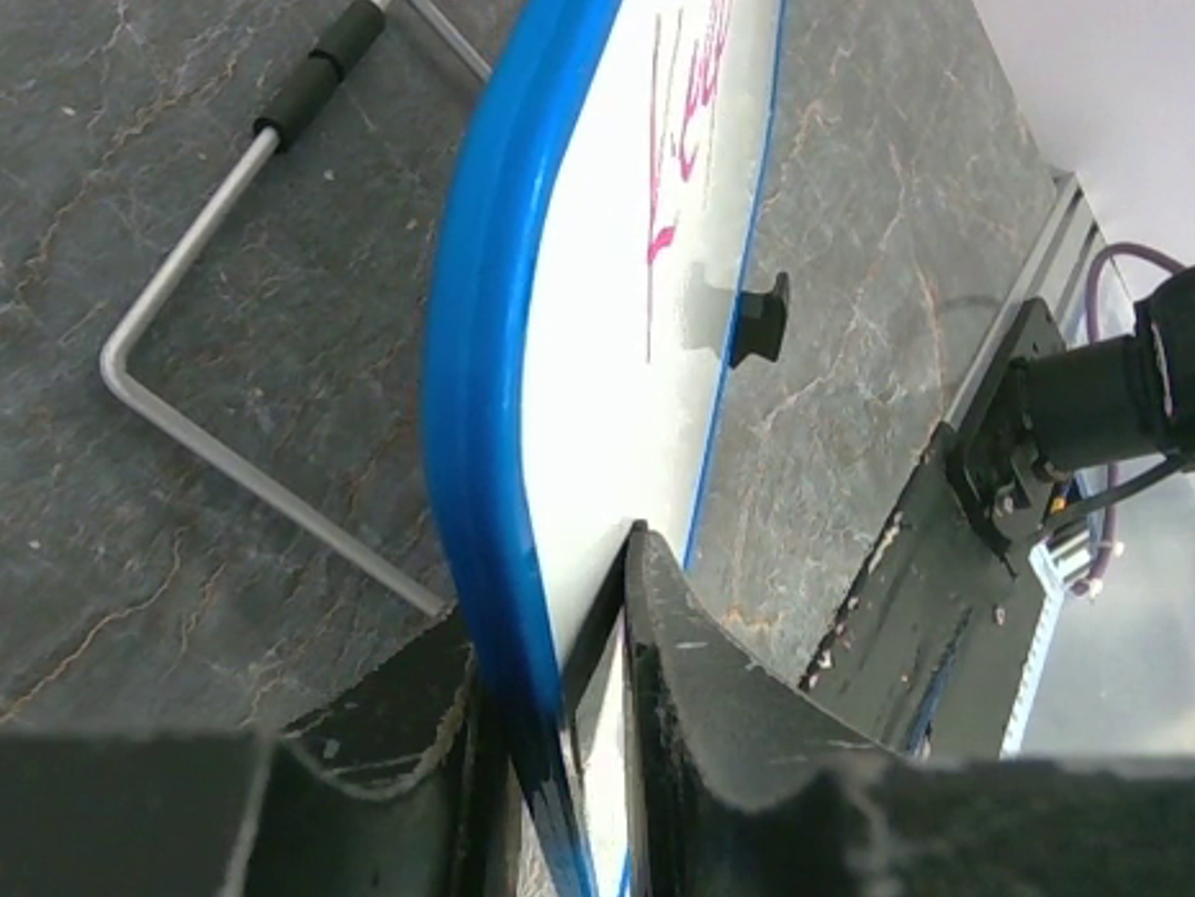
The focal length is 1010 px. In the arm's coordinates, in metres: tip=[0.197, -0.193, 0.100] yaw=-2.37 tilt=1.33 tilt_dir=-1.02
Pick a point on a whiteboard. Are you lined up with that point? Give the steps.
Whiteboard: at (528, 340)
Spot straight below the gripper: (275, 640)
Gap right in the picture: about -0.061 m (measured in the arm's xy plane; from this camera angle, the point appears right of the landing spot)
Gap up in the picture: about -0.009 m (measured in the arm's xy plane; from this camera angle, the point appears above the landing spot)
Picture right, in the arm's axes = (cos(yaw), sin(yaw)) = (cos(-2.37), sin(-2.37)) = (-0.717, -0.697)
Picture up, in the arm's axes = (-sin(yaw), cos(yaw)) = (0.697, -0.717)
Move = gap right * picture right + gap up * picture up = -0.061 * (-0.717, -0.697) + (-0.009) * (0.697, -0.717) = (0.037, 0.049) m
New position = tip + move = (0.197, -0.193) + (0.037, 0.049) = (0.234, -0.144) m
Distance to move = sqrt(0.037^2 + 0.049^2) = 0.061 m
Lined up (within 0.02 m)? 0.061 >= 0.02, so no
